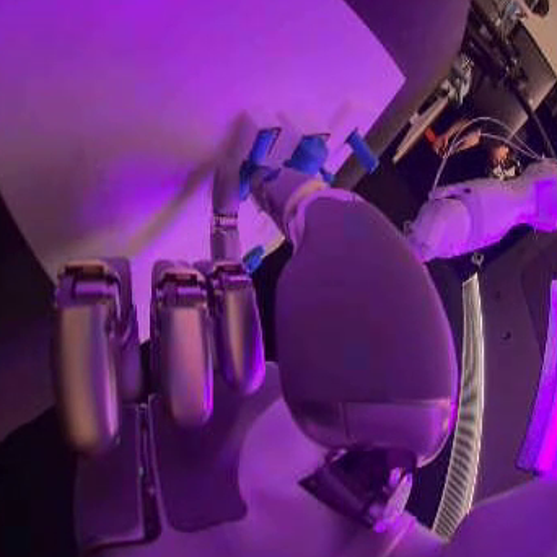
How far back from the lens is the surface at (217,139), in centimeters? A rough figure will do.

The surface at (217,139) sits about 10 cm away.

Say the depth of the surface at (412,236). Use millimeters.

Roughly 387 mm.

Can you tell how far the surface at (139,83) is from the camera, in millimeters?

The camera is 53 mm from the surface at (139,83).

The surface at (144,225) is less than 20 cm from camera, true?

Yes.

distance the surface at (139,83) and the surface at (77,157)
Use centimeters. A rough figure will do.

My estimate is 3 cm.

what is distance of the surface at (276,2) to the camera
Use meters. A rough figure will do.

I'd say 0.06 m.

